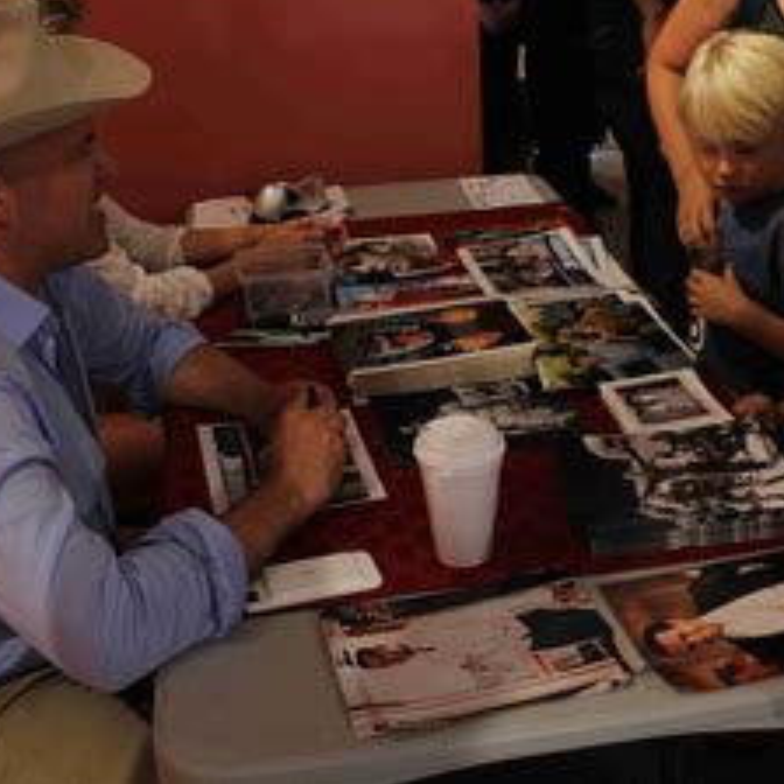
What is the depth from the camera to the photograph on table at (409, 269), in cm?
215.6
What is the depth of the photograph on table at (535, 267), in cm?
216.6
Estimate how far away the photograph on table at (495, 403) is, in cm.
171.2
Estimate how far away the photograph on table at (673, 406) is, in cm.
169.3
